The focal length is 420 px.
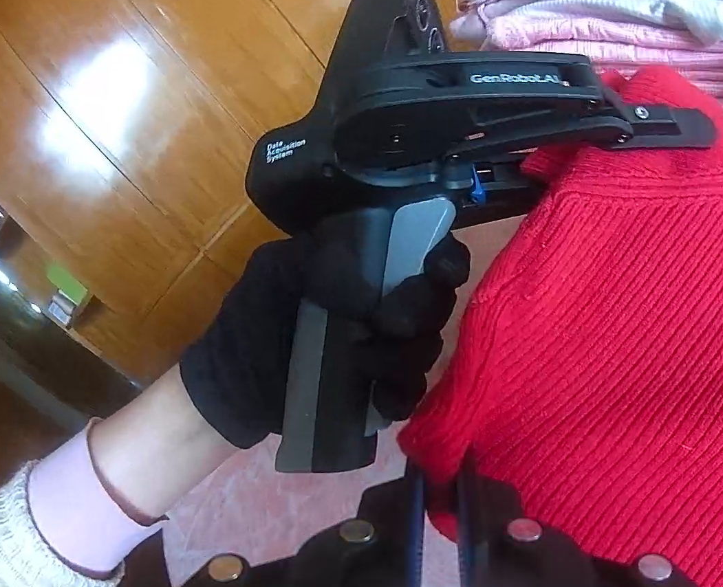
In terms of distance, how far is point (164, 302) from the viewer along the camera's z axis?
1.419 m

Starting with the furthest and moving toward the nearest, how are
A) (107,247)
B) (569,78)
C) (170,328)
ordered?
(170,328) > (107,247) > (569,78)

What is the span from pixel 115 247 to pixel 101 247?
5.5 cm

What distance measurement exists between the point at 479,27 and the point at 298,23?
1.172 meters

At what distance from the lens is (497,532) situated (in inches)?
2.91

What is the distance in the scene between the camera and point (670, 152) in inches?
4.88

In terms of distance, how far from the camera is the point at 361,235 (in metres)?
0.149

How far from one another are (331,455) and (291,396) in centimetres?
2.7

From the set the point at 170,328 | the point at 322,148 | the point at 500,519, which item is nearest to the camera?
the point at 500,519

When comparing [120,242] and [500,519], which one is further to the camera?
[120,242]

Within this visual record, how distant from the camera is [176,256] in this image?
4.588 feet

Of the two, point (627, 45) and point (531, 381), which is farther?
point (627, 45)

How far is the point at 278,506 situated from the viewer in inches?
11.35

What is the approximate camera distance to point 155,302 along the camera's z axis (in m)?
1.401

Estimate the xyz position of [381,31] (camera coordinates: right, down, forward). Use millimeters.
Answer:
(3, -99, 137)

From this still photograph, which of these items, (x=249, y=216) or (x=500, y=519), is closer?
(x=500, y=519)

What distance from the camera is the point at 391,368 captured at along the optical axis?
147 mm

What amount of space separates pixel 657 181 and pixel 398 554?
5.77 inches

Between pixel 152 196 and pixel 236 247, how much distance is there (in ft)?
1.229

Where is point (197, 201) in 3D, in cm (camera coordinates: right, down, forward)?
(-58.7, -33.1, 138.8)

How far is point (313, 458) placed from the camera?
0.495 ft

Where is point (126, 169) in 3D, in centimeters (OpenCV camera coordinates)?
(-80.5, -43.3, 122.4)

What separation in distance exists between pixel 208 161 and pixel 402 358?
1.430m
